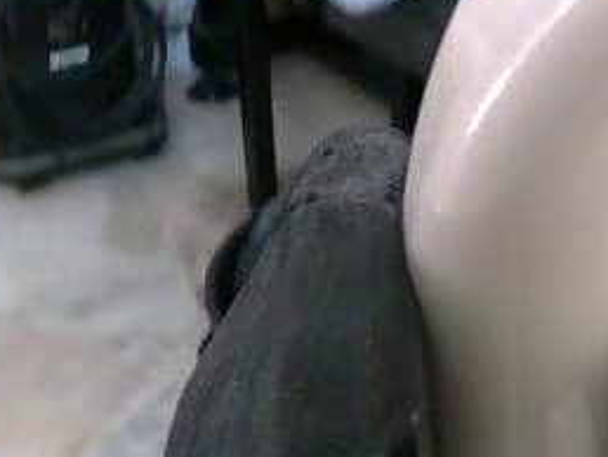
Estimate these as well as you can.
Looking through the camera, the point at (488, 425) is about 7.0 cm away.
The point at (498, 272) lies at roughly 6.2 cm from the camera.
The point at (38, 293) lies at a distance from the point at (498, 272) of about 117.3 cm.
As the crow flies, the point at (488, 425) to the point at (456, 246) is 1.6 cm.
